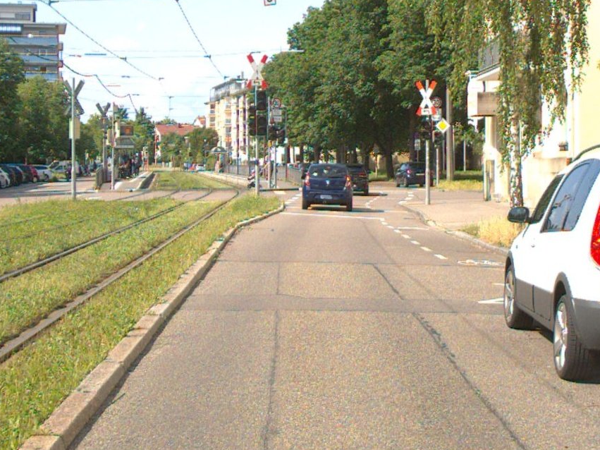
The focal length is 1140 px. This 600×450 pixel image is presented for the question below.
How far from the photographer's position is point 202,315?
11.5m

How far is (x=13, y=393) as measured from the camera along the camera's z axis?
7.53 meters

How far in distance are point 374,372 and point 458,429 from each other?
75.6 inches

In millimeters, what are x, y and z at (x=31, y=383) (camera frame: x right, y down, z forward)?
(-1810, 1013, 7746)

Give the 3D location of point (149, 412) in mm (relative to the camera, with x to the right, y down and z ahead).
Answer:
(-914, 1087, 7015)

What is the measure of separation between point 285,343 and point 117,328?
148cm

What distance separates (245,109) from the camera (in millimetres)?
41989

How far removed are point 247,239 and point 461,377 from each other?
14.7m

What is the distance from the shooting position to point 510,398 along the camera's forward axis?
7.56m

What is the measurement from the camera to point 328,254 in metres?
19.4

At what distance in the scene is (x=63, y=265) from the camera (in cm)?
1655

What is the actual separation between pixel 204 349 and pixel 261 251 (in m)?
10.1

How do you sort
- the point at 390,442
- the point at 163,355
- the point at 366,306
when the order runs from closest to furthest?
the point at 390,442 → the point at 163,355 → the point at 366,306

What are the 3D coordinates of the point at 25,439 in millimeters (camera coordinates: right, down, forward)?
(-1435, 1066, 6020)

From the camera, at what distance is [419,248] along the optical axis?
2153 cm

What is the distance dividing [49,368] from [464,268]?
32.7 ft

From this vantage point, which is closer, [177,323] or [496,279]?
[177,323]

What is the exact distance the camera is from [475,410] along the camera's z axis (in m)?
7.26

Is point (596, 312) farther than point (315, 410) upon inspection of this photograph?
Yes

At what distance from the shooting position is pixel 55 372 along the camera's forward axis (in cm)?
817

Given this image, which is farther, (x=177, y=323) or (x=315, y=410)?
(x=177, y=323)

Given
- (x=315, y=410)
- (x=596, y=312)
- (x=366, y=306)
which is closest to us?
(x=315, y=410)

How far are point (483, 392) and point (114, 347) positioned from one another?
2.95 metres
